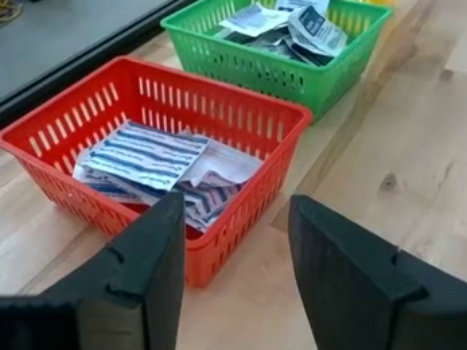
**Is the red basket at (167, 98) less than 40 centimeters from where the fingers end? (yes/no)**
yes

**Compute the distance along the gripper's forward axis from the finger tips to the green basket at (311, 85). No need to be exact.**
Roughly 20 centimeters.

**What's the horizontal offset of the green basket at (311, 85) from the tool tip in this view? No need to be exact.**
About 7 centimeters right, I think.

